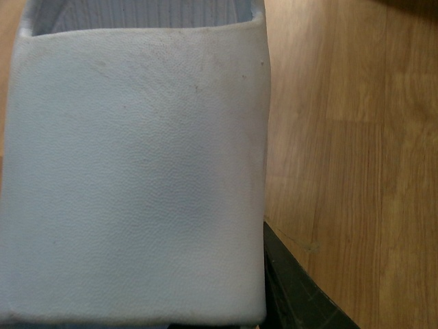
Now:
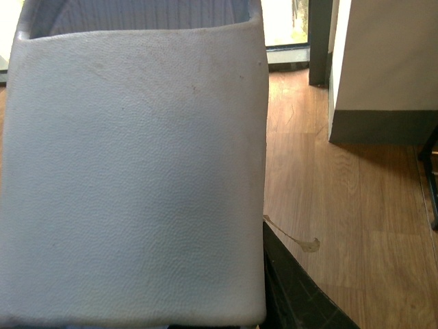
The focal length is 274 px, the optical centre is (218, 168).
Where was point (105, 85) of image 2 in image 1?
moved
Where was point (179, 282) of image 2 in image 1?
moved
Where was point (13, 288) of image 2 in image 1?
moved
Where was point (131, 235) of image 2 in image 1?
moved
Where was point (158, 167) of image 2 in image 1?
moved
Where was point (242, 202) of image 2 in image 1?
moved
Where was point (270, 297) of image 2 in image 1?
on the gripper
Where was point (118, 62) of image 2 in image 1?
moved
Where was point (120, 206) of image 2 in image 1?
moved
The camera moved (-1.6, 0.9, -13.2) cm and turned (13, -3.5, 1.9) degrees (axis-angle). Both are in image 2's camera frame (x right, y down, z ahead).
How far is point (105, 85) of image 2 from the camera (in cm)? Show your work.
In image 1: it moved, so can't triangulate
Estimated depth: about 6.4 cm
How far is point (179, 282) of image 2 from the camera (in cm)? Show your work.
In image 1: it moved, so can't triangulate
Estimated depth: about 6.0 cm
